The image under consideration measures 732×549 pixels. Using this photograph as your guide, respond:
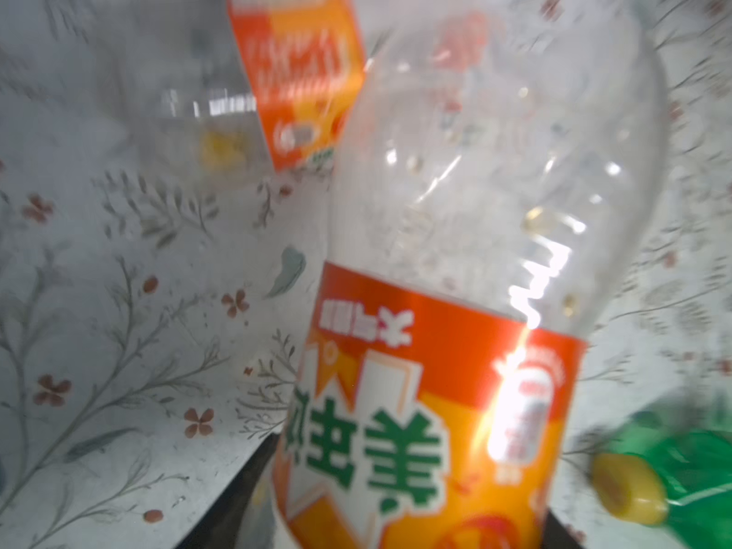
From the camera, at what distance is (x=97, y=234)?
146 millimetres

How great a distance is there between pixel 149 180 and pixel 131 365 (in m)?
0.082

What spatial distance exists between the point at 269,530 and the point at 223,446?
0.314 ft

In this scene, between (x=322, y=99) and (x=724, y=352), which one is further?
(x=724, y=352)

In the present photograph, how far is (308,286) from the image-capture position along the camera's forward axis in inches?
6.30

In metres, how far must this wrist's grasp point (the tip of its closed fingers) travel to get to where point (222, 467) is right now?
0.097

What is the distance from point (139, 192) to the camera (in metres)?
0.150

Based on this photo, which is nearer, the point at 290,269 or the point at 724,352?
the point at 290,269

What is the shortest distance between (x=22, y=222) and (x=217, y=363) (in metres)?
0.103

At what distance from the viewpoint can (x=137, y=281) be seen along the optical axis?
14.8 centimetres

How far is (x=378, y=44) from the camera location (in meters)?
0.171

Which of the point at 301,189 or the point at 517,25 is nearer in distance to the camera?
the point at 301,189

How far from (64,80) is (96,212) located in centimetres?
5.9

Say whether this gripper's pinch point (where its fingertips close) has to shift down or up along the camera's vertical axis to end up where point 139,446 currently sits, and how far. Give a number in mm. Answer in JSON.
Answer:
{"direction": "down", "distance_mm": 23}

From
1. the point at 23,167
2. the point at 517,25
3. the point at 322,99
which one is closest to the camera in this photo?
the point at 322,99

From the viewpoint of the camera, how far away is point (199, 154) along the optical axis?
155 mm

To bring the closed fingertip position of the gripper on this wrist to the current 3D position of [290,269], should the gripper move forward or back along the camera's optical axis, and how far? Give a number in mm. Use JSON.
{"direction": "forward", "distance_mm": 65}

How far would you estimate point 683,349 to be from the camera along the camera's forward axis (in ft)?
0.640

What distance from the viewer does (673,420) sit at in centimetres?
19.1

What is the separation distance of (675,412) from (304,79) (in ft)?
0.913

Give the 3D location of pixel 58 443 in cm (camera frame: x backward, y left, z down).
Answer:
(-14.0, 13.5, 7.0)

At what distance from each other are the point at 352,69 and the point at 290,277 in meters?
0.091

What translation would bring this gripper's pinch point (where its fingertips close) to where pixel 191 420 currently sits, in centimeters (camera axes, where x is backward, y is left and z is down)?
(-5.4, 8.5, 1.4)

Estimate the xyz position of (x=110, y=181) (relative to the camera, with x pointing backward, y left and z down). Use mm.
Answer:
(-148, 120, -41)

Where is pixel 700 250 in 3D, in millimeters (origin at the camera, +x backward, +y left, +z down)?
(-202, -227, -15)

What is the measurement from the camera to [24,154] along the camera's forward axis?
0.470ft

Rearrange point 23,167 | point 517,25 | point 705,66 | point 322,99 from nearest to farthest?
point 322,99, point 23,167, point 517,25, point 705,66
